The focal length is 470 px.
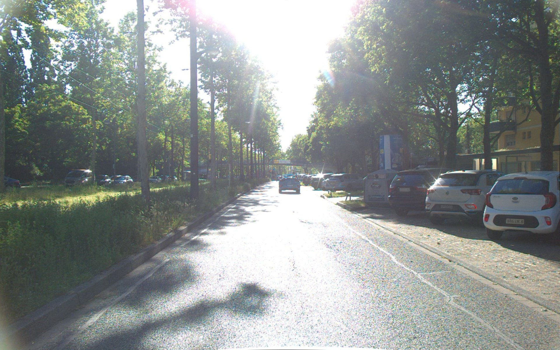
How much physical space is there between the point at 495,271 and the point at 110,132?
206 feet

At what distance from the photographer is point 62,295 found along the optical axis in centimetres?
530

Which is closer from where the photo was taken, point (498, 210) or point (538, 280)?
point (538, 280)

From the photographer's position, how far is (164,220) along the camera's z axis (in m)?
11.6

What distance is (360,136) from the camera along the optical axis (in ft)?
185

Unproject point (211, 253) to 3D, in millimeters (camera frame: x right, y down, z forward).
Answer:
(-1437, 1509, 9185)

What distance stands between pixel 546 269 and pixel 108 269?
6.86m

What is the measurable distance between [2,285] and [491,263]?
735 cm

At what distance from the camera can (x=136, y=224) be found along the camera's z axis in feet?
31.9

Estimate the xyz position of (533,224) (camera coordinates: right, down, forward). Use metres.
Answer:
(5.24, 1.06, 9.94)

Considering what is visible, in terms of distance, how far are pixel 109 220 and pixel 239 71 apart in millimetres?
29890

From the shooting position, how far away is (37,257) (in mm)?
6145

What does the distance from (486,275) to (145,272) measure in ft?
17.7

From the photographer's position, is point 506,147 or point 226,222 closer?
point 226,222

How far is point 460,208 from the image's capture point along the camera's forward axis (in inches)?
511

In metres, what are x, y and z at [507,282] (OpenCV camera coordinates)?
(3.28, 1.54, 6.94)

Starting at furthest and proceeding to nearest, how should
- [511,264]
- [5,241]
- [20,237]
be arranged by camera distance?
[511,264] → [20,237] → [5,241]

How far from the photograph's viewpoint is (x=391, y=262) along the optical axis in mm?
8502

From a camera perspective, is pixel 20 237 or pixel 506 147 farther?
pixel 506 147

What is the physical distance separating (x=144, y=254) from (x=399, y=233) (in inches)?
277

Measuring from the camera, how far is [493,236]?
1082 cm

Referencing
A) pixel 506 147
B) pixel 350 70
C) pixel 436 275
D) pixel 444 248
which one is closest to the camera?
pixel 436 275

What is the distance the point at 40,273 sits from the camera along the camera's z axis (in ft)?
18.3
